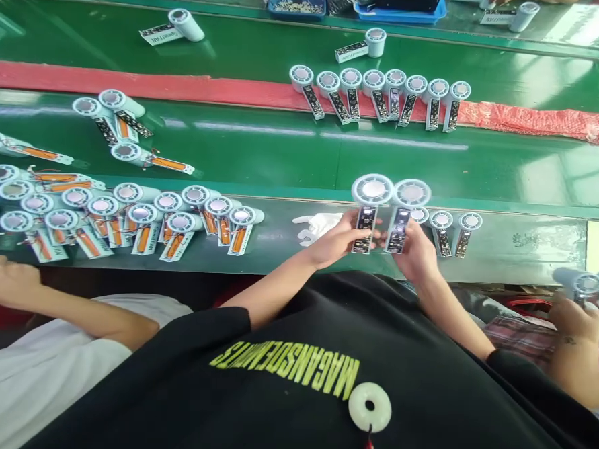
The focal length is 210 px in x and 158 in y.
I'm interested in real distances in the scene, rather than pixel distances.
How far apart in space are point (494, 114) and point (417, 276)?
68.5cm

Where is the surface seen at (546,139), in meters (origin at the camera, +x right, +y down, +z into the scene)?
(0.764, -0.358, 0.472)

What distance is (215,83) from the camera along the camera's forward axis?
2.111ft

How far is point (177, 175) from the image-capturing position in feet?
2.221

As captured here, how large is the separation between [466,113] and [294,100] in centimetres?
49.2

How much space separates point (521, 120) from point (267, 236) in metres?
0.856

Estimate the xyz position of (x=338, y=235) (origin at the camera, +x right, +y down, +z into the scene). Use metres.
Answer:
(0.052, 0.020, 0.281)

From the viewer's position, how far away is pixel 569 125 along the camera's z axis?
0.426 meters

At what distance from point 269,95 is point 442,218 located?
630mm

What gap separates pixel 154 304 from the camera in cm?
80.6

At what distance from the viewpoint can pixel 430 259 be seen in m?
0.267

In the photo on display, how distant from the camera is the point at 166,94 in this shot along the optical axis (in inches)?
26.37

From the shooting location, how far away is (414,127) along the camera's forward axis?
0.555m

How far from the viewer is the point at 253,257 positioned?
599 millimetres

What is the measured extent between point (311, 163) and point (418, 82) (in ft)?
1.293

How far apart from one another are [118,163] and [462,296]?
1.409 metres

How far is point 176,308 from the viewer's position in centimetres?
78.0

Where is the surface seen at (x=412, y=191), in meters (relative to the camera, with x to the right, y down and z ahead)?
(0.164, -0.064, 0.281)
